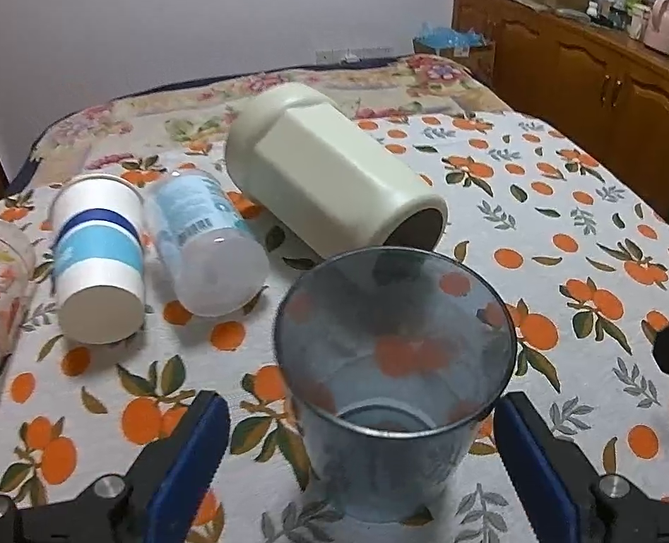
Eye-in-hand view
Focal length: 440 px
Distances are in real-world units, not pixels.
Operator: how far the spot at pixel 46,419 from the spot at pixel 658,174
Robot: 62.8 in.
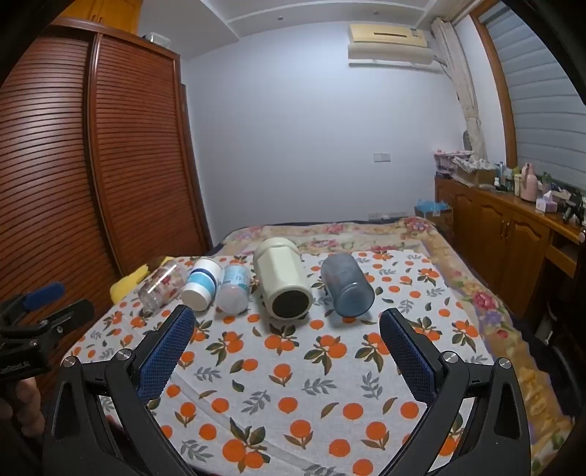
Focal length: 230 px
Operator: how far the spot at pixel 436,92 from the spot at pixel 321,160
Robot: 60.3 in.
